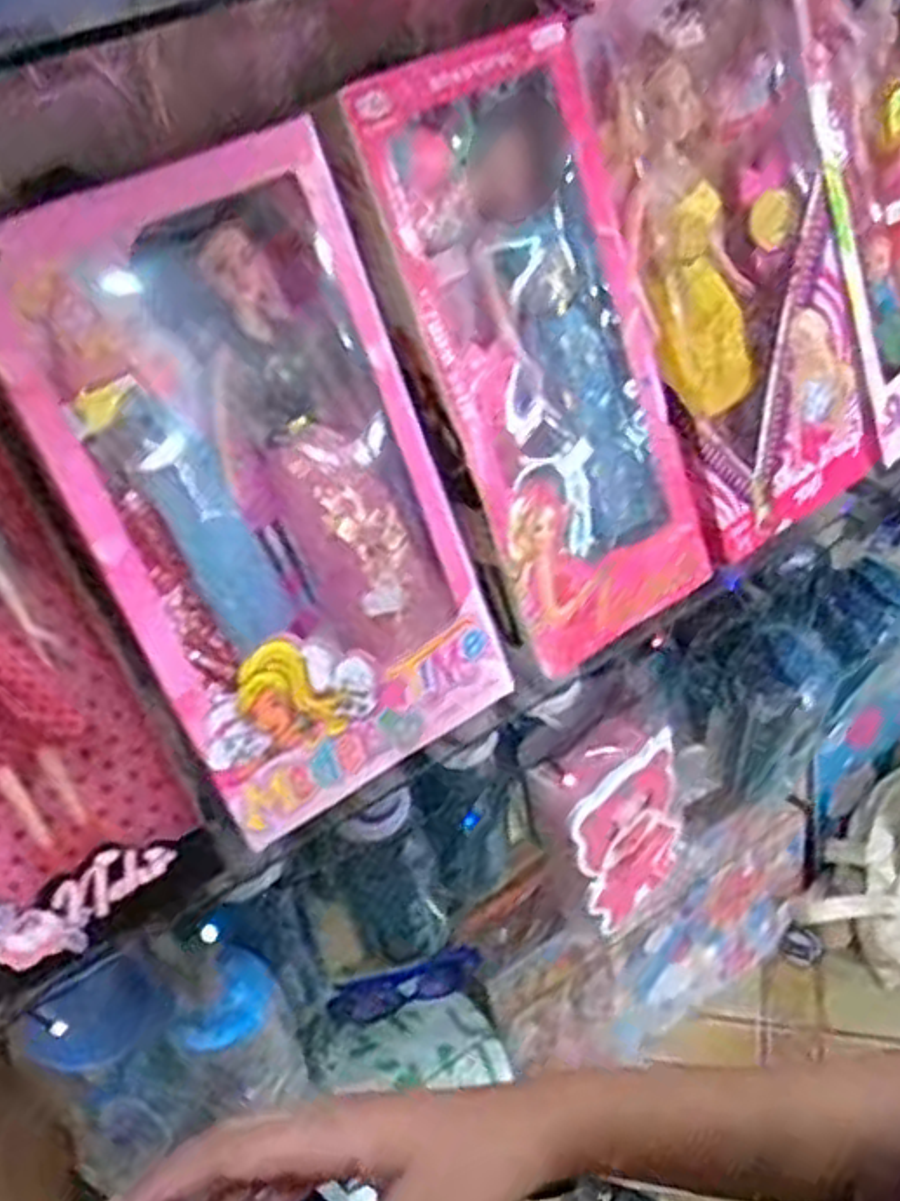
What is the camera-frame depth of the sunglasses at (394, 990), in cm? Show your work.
Edges: (326, 1010), (480, 961)
Real span parallel to the image plane ~ 14.0 cm
Span in pixels = sqrt((480 - 326)**2 + (1010 - 961)**2) = 162 px
Focal length ~ 1110 px
Distance from the camera = focal length * real span / span in pixels = 1110 * 14.0 / 162 = 95.9 cm
